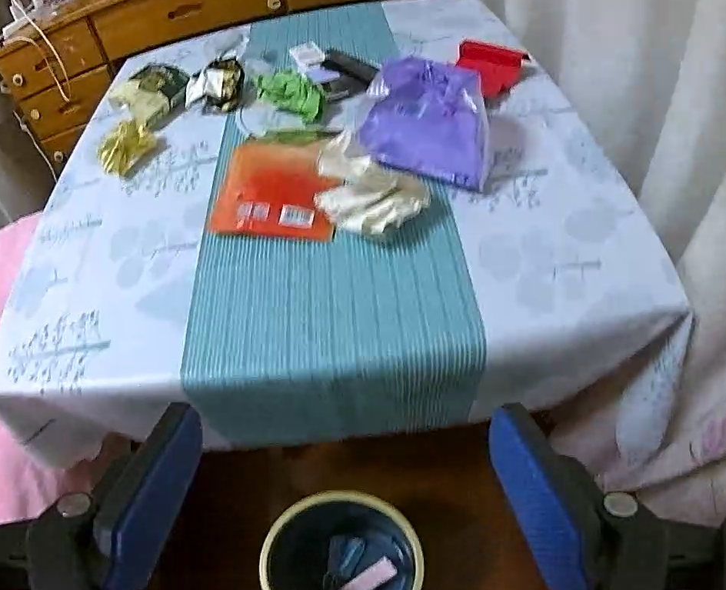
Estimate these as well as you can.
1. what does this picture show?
a robot's view of a cloth-covered table littered with colourful wrappers and bags, with a bin on the floor in front of it.
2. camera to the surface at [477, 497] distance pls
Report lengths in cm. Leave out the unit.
85.5
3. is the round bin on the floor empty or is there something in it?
it's got a few things in it, but it isn't full.
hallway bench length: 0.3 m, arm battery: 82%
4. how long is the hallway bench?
the hallway bench is 0.3 m long.
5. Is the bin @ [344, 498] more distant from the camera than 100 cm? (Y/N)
N
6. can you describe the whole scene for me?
a table with a pale patterned cloth and a teal striped runner has crumpled wrappers, bags and other bits scattered over its far half. below its near edge there's a round bin on a dark floor, with a gripper jaw on either side of the view. wooden drawers stand behind the table and a light curtain hangs on the right.
